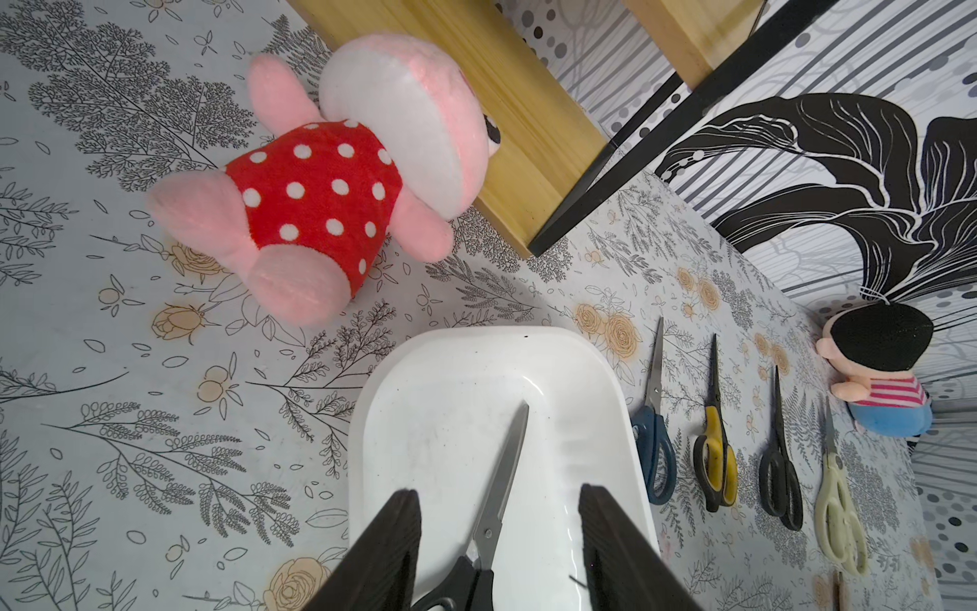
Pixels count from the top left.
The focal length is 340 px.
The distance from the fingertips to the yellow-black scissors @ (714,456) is 12.5 inches.
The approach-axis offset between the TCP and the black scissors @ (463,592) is 1.7 inches.
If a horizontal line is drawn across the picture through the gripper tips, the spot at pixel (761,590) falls below it.
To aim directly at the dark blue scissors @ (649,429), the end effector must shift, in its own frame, down.
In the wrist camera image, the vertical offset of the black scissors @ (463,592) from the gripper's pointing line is 5.2 inches down.
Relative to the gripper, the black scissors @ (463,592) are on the left.
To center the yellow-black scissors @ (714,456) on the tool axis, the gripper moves 8.1 inches right and 6.9 inches down.
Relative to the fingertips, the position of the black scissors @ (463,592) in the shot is lower.
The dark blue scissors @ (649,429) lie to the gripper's right.
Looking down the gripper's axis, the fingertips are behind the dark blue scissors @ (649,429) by 6.1 inches.
